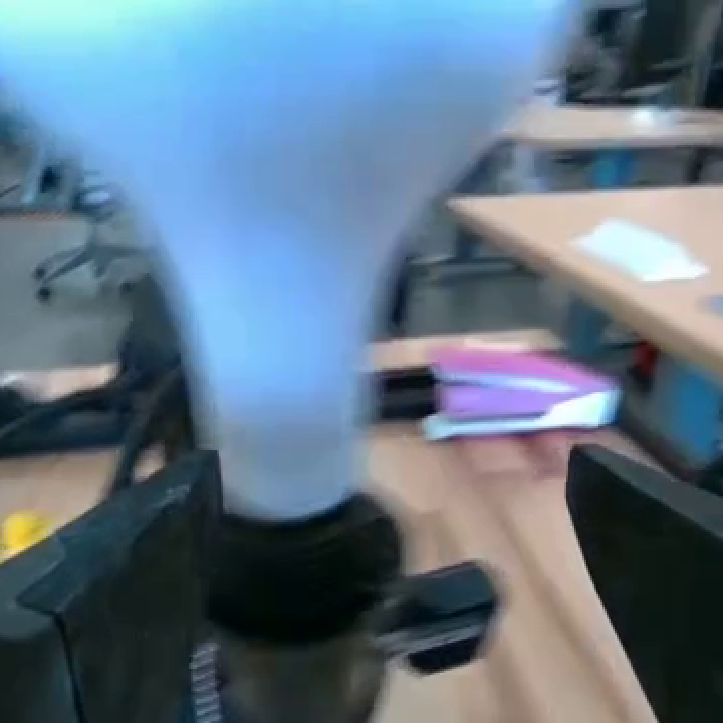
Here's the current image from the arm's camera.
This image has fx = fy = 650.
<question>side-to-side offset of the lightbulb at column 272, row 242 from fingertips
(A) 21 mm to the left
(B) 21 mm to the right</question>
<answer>(A)</answer>
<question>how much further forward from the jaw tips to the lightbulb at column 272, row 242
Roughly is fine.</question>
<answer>10 mm</answer>
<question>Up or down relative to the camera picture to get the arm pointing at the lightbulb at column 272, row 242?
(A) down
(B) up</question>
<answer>(B)</answer>
